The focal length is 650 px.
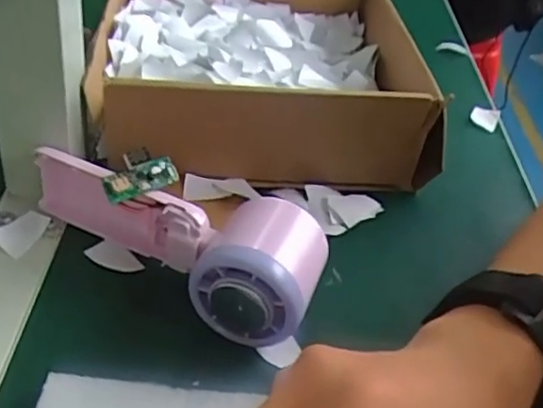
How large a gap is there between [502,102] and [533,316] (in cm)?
145.5

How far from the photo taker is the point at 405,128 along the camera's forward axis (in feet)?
1.328

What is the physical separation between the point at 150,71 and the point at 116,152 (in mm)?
59

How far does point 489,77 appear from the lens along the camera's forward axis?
1499 mm

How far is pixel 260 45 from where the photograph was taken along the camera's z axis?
47.2 centimetres

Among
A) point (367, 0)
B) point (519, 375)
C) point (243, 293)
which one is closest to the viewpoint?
point (519, 375)

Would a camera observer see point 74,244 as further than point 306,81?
No

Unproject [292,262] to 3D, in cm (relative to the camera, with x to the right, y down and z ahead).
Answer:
(1.1, 3.0, 33.7)

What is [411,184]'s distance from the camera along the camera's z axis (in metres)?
0.429

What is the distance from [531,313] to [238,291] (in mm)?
126

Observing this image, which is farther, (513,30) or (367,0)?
(513,30)

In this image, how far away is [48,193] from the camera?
36.1 cm

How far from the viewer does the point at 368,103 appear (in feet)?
1.268

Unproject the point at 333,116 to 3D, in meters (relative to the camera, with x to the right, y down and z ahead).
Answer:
(0.037, -0.053, 0.391)

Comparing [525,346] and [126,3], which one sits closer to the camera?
[525,346]

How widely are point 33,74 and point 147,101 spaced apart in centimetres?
6.5

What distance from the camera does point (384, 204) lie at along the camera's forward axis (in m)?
0.418

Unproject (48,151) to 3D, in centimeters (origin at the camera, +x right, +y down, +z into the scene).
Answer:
(-11.9, -2.8, 34.4)

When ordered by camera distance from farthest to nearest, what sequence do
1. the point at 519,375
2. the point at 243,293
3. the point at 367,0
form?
the point at 367,0
the point at 243,293
the point at 519,375

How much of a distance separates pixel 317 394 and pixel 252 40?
0.334 meters

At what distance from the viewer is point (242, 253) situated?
0.963 feet

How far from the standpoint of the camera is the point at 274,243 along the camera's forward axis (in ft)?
1.097

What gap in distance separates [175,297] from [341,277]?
9.5 cm
